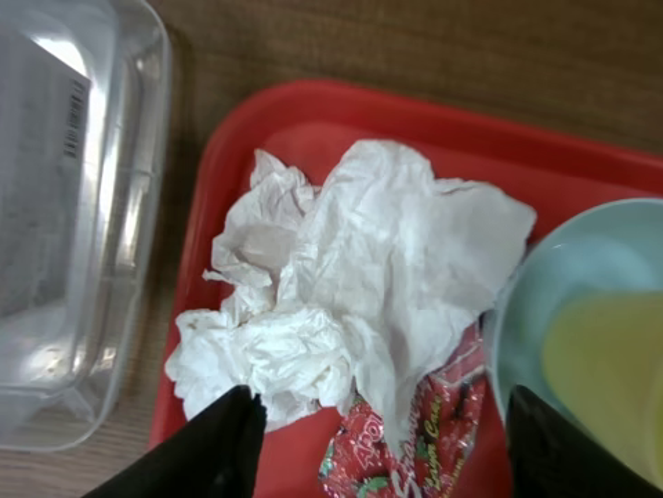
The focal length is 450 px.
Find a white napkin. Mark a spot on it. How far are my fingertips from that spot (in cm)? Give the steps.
Where the fingertips would meet: pixel (380, 409), depth ≈ 9.5 cm
White napkin: pixel (366, 263), depth ≈ 17.7 cm
Ahead = object depth − fingertip depth = 17.7 − 9.5 = 8.2 cm
Right of the fingertips ≈ -0.6 cm
Down from the fingertips ≈ -2.8 cm
Straight-line distance = √(ahead² + right² + down²) = √(8.2² + (-0.6)² + (-2.8)²) = 8.7 cm
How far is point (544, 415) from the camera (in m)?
0.077
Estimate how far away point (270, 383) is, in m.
0.170
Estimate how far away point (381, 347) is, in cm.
17.3
